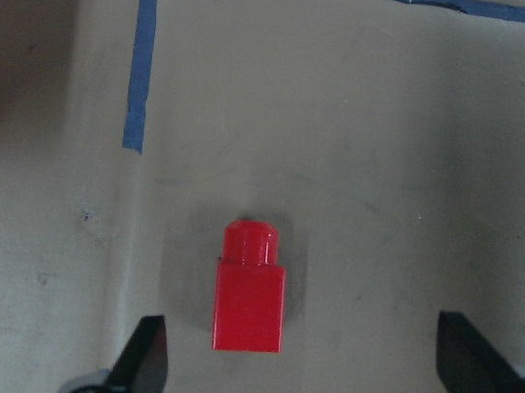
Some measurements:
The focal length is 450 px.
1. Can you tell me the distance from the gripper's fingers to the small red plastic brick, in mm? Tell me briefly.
44 mm from the fingertips.
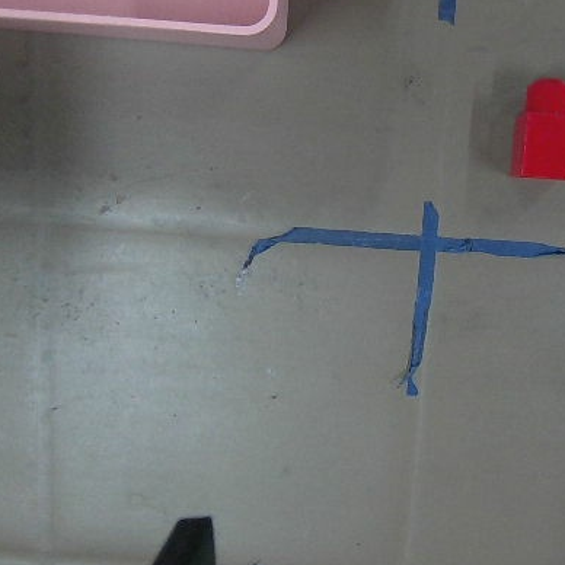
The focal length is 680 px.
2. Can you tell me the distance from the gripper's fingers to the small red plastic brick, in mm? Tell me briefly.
287 mm from the fingertips.
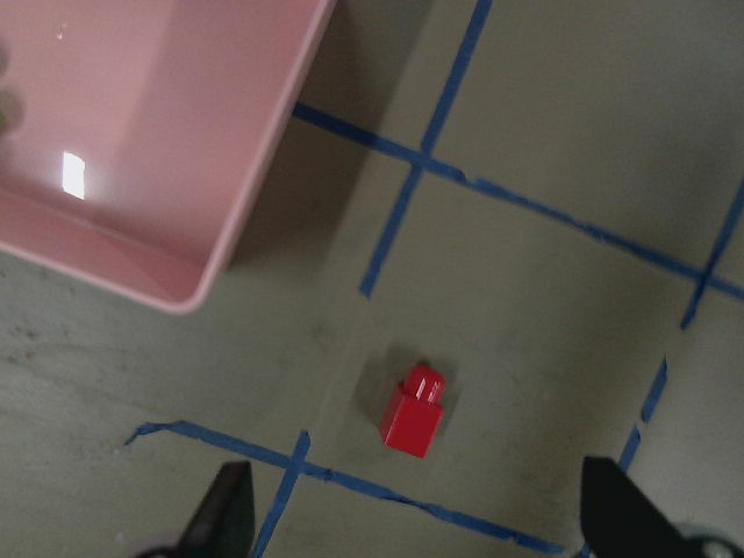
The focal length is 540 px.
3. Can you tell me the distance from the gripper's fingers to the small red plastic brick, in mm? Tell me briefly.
207 mm from the fingertips.
